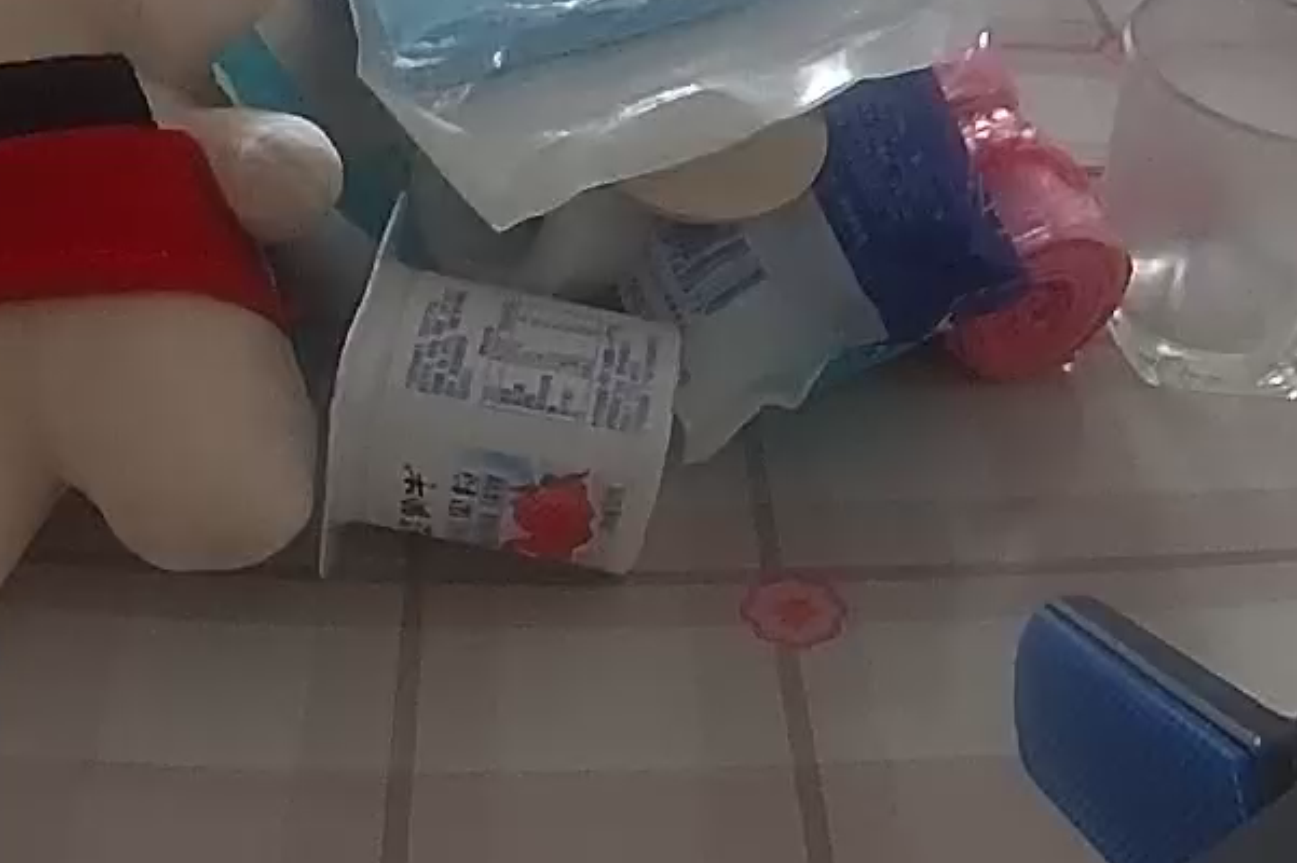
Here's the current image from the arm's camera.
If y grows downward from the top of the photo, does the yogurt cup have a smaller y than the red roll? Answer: No
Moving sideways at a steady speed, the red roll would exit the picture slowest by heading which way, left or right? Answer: Left
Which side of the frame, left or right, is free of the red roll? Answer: Left
